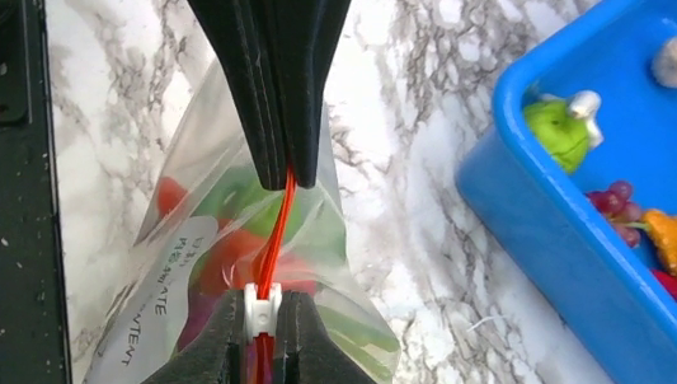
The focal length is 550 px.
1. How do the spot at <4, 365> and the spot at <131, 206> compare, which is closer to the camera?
spot at <4, 365>
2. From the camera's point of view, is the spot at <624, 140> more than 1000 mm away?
no
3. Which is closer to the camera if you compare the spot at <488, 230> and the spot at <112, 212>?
spot at <112, 212>
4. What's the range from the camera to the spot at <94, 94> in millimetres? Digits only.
406
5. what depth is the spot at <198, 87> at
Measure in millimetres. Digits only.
431
